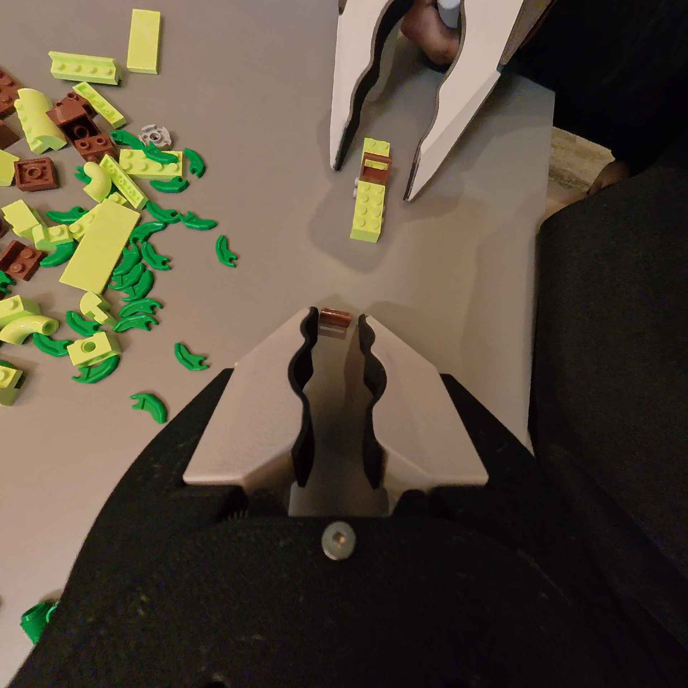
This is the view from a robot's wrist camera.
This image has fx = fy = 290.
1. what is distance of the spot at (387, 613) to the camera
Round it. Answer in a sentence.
The depth is 4 cm.
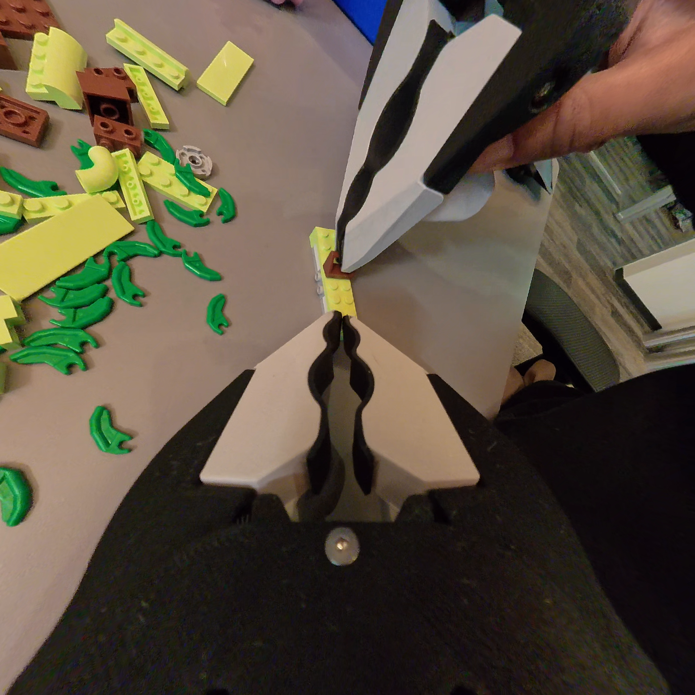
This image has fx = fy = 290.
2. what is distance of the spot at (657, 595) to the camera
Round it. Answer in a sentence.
The depth is 13 cm.
